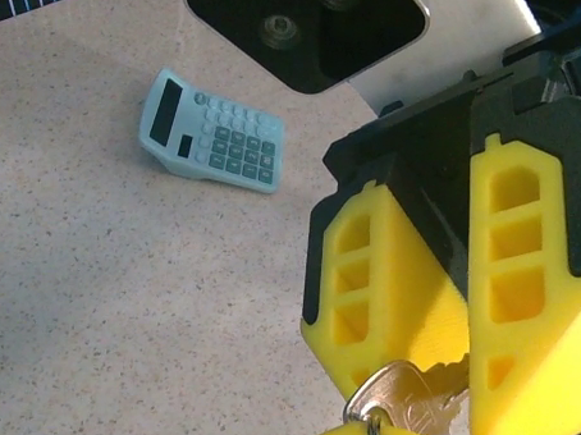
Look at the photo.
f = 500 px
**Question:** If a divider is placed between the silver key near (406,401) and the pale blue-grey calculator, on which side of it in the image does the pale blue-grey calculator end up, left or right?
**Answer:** left

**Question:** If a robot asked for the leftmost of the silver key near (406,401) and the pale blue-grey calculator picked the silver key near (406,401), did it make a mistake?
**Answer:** yes

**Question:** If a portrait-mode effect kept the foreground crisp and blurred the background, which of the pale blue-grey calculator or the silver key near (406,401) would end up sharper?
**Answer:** the silver key

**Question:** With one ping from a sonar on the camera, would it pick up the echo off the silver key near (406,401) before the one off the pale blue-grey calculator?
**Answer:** yes

